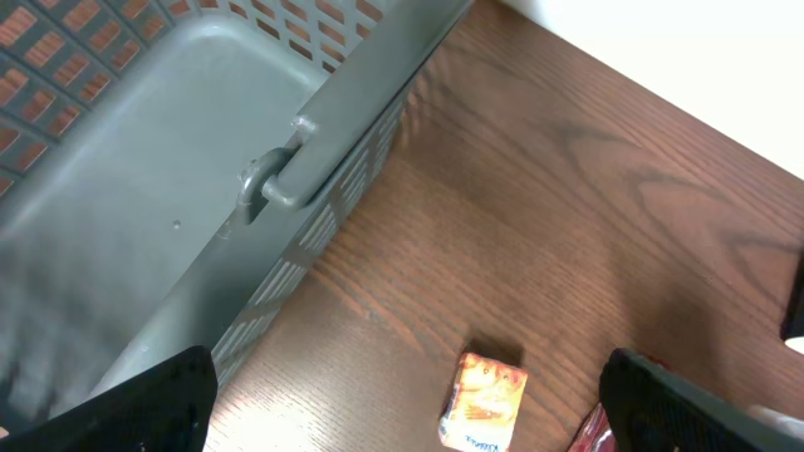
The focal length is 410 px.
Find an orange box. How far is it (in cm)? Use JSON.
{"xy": [484, 401], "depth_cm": 32.5}
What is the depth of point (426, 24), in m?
0.185
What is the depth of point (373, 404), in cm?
35.0
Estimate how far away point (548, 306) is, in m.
0.375
